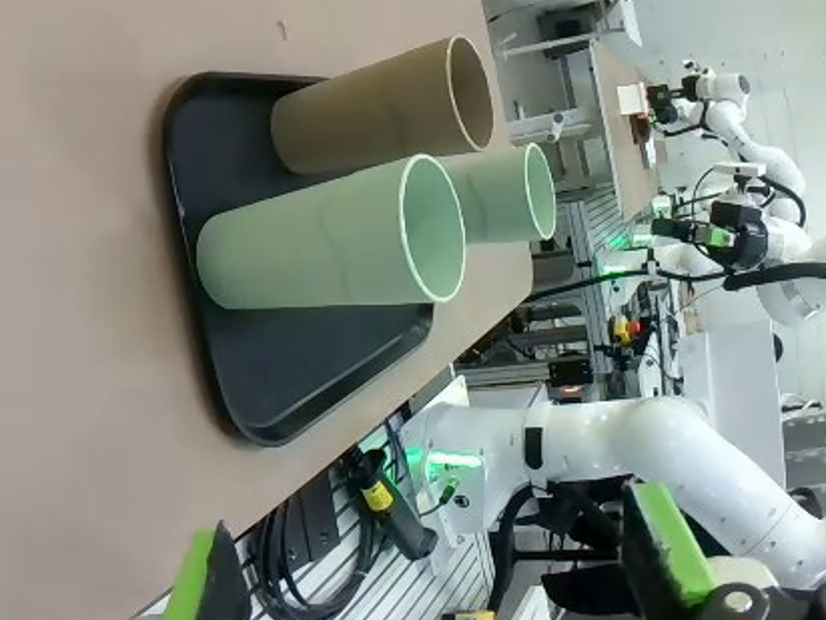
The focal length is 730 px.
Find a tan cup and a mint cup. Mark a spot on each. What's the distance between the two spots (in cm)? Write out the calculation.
Tan cup: at (420, 101), depth ≈ 48.3 cm
Mint cup: at (375, 235), depth ≈ 39.0 cm
Offset in the image plane ≈ 9.4 cm
Depth offset = 48.3 - 39.0 = 9.3 cm
Straight-line distance = sqrt(offset in the image plane^2 + depth offset^2) = sqrt(9.4^2 + 9.3^2) = 13.2 cm
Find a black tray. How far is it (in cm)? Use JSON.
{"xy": [281, 366], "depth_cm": 52.4}
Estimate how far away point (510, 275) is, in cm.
104.0
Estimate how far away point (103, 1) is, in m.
0.400
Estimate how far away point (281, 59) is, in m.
0.579
